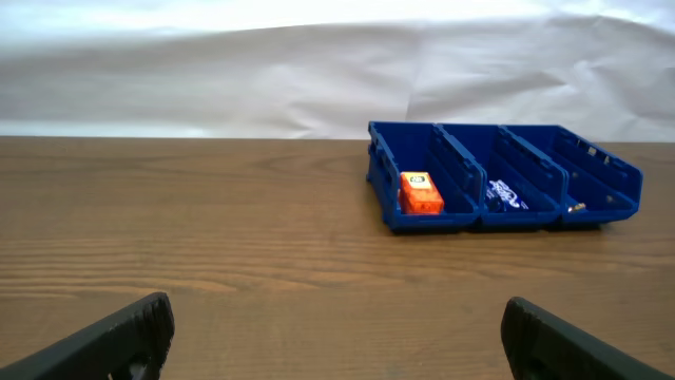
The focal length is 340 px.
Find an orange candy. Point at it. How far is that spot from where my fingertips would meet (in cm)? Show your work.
Where the fingertips would meet: at (330, 317), depth ≈ 9.6 cm
Orange candy: at (419, 192), depth ≈ 39.8 cm
Forward = object depth − fingertip depth = 39.8 − 9.6 = 30.2 cm
Right of the fingertips ≈ 10.3 cm
Down from the fingertips ≈ -3.4 cm
Distance = √(forward² + right² + down²) = √(30.2² + 10.3² + (-3.4)²) = 32.1 cm
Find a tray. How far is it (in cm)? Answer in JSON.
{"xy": [504, 221], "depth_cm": 39.5}
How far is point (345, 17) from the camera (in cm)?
51.8
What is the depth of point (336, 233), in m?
0.399
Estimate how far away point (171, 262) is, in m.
0.346
